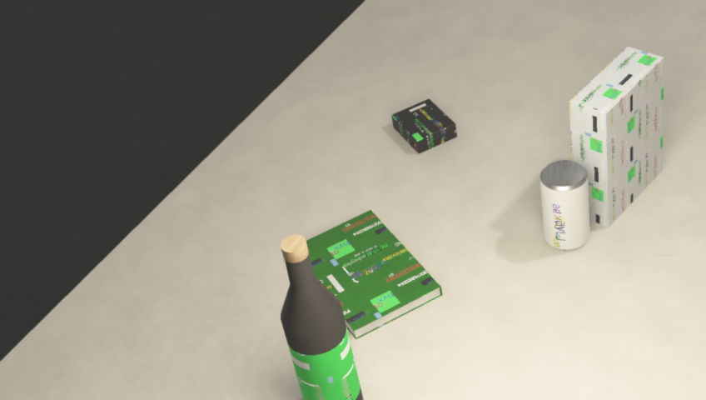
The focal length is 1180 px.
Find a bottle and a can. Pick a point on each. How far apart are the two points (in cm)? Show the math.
Bottle: at (316, 331), depth: about 140.3 cm
Can: at (565, 204), depth: about 164.6 cm
Gap in the image plane: about 37.3 cm
Depth gap = 164.6 - 140.3 = 24.3 cm
Distance = sqrt(gap in the image plane^2 + depth gap^2) = sqrt(37.3^2 + 24.3^2) = 44.5 cm
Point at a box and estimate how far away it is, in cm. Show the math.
Position in the image: (619, 132)
Opposite edges: (614, 220), (617, 56)
Span in the image = sqrt((617 - 614)^2 + (220 - 56)^2) = 164 px
Real span: about 24.1 cm
Depth = focal length * real span / span in the image = 1180 * 24.1 / 164 = 173.4 cm
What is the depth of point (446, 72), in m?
2.093
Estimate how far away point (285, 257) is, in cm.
135.8
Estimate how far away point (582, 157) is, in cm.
167.9
